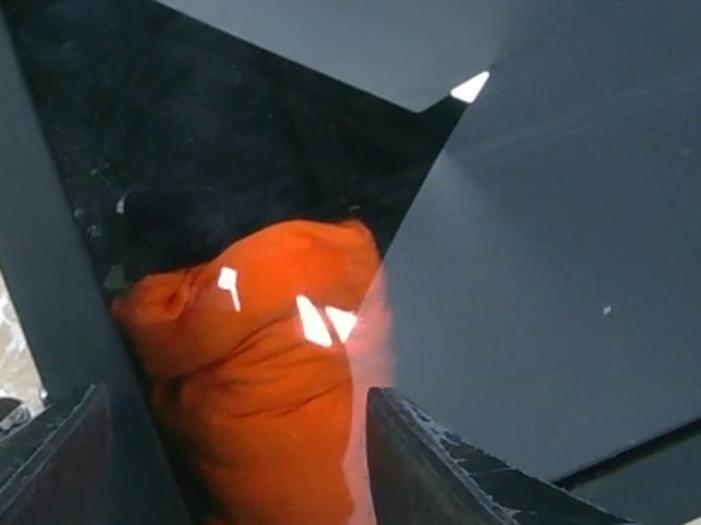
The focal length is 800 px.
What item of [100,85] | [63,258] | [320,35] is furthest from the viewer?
[320,35]

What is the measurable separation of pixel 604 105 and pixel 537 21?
0.030m

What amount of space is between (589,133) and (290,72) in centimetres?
8.5

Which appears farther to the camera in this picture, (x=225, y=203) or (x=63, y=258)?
(x=225, y=203)

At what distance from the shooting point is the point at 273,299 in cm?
19.8

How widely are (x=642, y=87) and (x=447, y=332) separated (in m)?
0.088

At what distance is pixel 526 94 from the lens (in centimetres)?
22.8

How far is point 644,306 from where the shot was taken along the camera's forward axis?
22.4 centimetres

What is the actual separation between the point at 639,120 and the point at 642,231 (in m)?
0.031

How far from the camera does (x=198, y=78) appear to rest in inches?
8.01

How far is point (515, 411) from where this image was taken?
0.706 ft

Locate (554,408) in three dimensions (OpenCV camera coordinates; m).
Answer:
(0.051, 0.037, 0.216)

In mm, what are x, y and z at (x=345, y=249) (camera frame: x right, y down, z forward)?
(-2, -4, 205)

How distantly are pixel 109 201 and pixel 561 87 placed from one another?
12.8 centimetres

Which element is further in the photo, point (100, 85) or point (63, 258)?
point (100, 85)

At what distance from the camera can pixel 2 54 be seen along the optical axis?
0.158 meters

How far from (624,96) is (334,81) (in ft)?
0.266

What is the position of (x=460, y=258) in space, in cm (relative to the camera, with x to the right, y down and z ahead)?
(2.9, -0.1, 22.4)

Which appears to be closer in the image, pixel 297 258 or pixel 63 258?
pixel 63 258

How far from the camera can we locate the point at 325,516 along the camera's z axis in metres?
0.199

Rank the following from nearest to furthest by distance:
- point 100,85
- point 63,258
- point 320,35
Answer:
point 63,258 → point 100,85 → point 320,35

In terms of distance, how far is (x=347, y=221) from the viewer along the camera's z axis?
0.701 feet

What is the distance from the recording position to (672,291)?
22.5 centimetres
